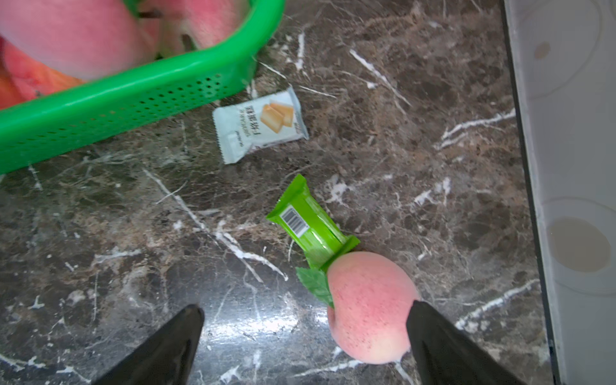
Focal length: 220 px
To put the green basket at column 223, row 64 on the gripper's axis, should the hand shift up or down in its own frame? up
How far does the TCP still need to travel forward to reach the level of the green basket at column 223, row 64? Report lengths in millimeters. ~81 millimeters
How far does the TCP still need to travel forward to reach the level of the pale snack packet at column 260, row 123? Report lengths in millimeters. ~149 millimeters
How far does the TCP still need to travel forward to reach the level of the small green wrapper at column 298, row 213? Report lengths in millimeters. ~109 millimeters
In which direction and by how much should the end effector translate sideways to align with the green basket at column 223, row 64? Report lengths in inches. left 2.0 inches
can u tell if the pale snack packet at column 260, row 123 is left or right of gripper left
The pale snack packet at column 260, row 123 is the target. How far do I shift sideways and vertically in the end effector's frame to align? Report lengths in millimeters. left 47 millimeters / up 49 millimeters
